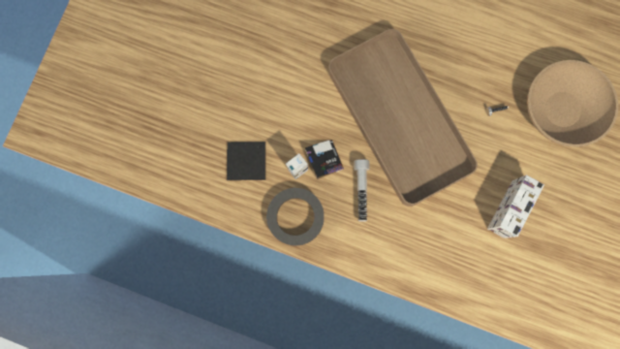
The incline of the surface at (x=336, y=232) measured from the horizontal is 0 deg.
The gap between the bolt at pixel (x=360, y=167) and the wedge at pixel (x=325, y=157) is 23 millimetres.
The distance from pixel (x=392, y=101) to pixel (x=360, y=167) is 162 millimetres.
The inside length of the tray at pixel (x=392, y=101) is 337 millimetres.
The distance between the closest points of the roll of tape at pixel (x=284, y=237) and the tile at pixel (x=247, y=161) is 41 millimetres.
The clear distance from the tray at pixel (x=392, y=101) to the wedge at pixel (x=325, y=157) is 61 millimetres.
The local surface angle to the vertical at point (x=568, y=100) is 90 deg.
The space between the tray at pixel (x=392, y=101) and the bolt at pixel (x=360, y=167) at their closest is 17 millimetres.
